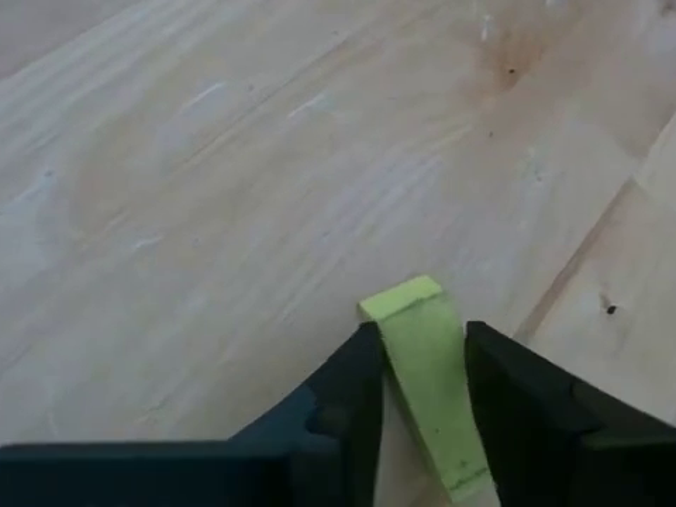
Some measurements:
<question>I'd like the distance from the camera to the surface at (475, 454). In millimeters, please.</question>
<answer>97 millimetres</answer>
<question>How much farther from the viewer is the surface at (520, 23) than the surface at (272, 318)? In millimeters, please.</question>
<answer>27 millimetres</answer>
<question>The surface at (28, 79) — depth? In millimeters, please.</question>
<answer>109 millimetres</answer>
